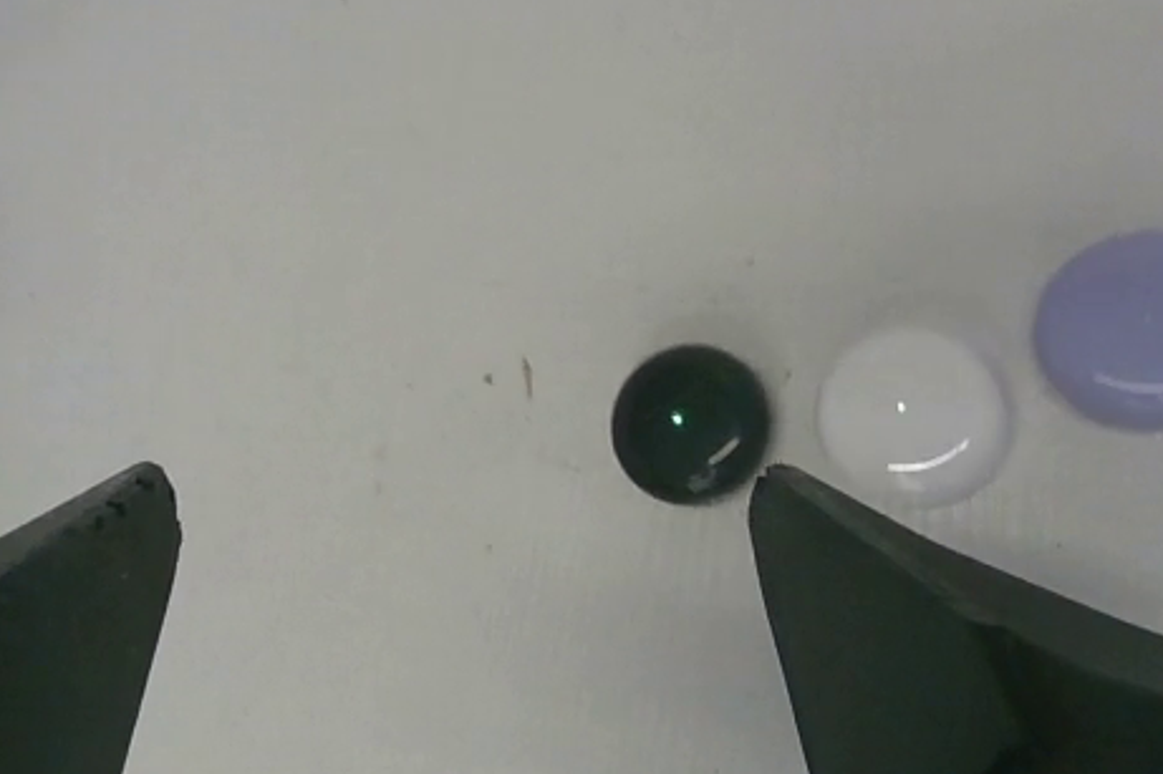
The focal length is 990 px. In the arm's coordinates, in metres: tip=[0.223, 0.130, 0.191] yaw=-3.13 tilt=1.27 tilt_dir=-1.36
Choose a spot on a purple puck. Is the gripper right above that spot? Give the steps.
Purple puck: at (1154, 331)
Where the gripper would land: (785, 589)
Offset right in the picture ≈ 0.102 m
Offset up in the picture ≈ 0.053 m
Picture right, in the arm's axes = (cos(yaw), sin(yaw)) = (cos(-3.13), sin(-3.13)) = (-1.000, -0.012)
Picture up, in the arm's axes = (-sin(yaw), cos(yaw)) = (0.012, -1.000)
Move = offset right * picture right + offset up * picture up = 0.102 * (-1.000, -0.012) + 0.053 * (0.012, -1.000) = (-0.101, -0.054) m
Target = tip + move = (0.223, 0.130) + (-0.101, -0.054) = (0.122, 0.076) m
Length of the move = sqrt((-0.101)^2 + (-0.054)^2) = 0.115 m
Lined up (within 0.02 m)? 0.115 >= 0.02, so no
